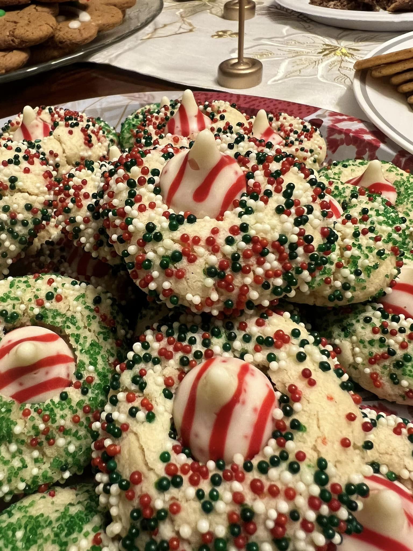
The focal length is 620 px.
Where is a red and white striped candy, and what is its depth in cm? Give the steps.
Location: (224, 410)
Edge pixels: (201, 461), (244, 361)
Size in the image = √((244 - 201)² + (461 - 361)²) = 109 px
Actual size ≈ 2.4 cm
Depth = focal length · actual size / size in the image = 620 · 2.4 / 109 = 13.7 cm
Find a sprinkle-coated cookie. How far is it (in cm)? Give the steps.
Location: (361, 249)
Edge pixels: (338, 305), (379, 195)
Size in the image = √((379 - 338)² + (305 - 195)²) = 117 px
Actual size ≈ 3.0 cm
Depth = focal length · actual size / size in the image = 620 · 3.0 / 117 = 15.9 cm
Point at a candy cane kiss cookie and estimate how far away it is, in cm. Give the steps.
Location: (217, 223)
Edge pixels: (101, 203), (334, 241)
Size in the image = √((334 - 101)² + (241 - 203)²) = 236 px
Actual size ≈ 5.6 cm
Depth = focal length · actual size / size in the image = 620 · 5.6 / 236 = 14.7 cm
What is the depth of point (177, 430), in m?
0.14
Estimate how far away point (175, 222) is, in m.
0.15
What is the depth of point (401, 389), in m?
0.16
